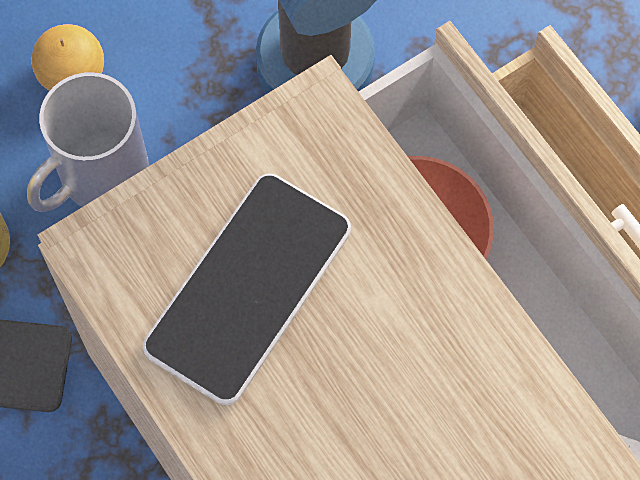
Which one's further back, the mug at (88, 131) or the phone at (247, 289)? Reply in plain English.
The mug sits farther back.

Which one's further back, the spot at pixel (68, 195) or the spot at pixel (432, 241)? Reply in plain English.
The spot at pixel (68, 195) sits farther back.

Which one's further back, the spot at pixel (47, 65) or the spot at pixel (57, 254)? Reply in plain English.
The spot at pixel (47, 65) sits farther back.

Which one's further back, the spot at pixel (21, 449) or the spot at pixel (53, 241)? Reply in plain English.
The spot at pixel (21, 449) sits farther back.

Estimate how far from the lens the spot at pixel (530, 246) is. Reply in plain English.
Depth: 1.23m.

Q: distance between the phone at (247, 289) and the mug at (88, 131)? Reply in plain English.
0.38m or so.

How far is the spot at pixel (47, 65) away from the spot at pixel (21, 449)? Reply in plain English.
I get 0.32m.

